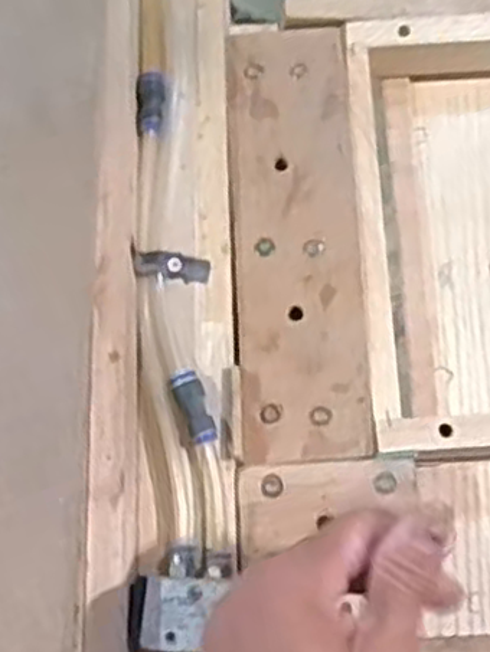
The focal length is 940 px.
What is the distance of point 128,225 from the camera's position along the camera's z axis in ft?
1.807

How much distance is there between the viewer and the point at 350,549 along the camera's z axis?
1.325 feet

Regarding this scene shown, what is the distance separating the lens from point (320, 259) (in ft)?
1.883

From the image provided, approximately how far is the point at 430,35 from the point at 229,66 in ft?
0.449

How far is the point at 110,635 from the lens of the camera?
48.4 centimetres

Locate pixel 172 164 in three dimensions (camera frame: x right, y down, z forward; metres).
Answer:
(-0.045, -0.100, 0.579)

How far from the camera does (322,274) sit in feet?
1.877

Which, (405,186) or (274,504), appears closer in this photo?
(274,504)

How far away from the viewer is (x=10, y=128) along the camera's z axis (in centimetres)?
50.7

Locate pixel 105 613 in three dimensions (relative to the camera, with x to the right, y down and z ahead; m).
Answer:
(-0.068, 0.141, 0.483)

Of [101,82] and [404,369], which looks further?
[404,369]

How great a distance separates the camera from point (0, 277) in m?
0.490

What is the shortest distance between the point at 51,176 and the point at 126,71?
0.100 metres

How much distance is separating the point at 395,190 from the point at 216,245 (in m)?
0.143

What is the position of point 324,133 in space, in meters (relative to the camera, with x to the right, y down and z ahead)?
(0.052, -0.125, 0.599)

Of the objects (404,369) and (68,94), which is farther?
(404,369)

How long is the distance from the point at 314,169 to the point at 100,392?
20.0 cm

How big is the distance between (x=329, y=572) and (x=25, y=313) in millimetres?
201

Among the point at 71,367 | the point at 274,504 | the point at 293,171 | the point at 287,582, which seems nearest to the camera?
the point at 287,582

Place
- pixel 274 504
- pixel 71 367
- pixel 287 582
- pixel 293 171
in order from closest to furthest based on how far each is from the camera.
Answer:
1. pixel 287 582
2. pixel 71 367
3. pixel 274 504
4. pixel 293 171

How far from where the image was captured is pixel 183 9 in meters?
0.611

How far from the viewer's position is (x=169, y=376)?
0.539m

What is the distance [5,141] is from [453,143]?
0.313 metres
